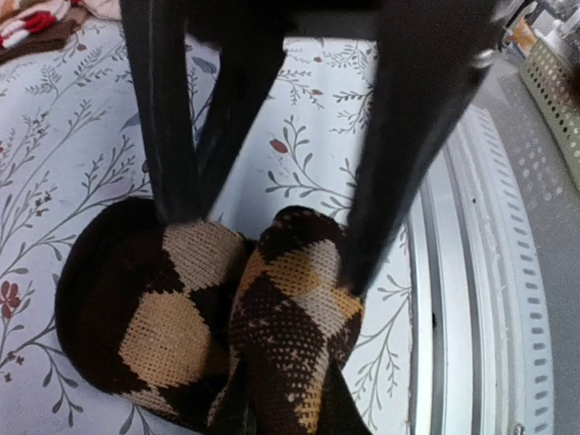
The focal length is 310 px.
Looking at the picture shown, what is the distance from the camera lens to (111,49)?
0.572 feet

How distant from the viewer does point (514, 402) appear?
0.404ft

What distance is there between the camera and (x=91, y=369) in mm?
76

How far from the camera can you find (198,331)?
95 millimetres

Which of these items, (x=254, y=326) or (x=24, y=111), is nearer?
(x=254, y=326)

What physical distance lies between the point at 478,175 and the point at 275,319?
7.96 inches

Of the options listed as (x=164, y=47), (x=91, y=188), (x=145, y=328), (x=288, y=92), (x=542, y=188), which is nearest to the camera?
(x=164, y=47)

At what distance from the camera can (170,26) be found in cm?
6.3

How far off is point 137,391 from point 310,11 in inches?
5.32

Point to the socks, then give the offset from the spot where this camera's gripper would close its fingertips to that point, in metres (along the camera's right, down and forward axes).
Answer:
(290, 317), offset (0.001, -0.024, -0.014)

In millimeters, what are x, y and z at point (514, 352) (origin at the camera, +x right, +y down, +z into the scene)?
(138, 85, 139)

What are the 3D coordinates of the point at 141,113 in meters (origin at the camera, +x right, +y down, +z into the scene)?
(-0.037, -0.025, 0.069)

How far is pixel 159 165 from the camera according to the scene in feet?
0.238

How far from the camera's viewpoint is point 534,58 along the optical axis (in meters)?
0.355

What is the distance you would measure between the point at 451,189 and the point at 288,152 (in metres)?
0.113

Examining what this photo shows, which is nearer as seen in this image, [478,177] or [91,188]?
[91,188]

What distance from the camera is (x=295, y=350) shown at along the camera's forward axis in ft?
0.238

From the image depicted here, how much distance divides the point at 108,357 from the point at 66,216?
0.073 m
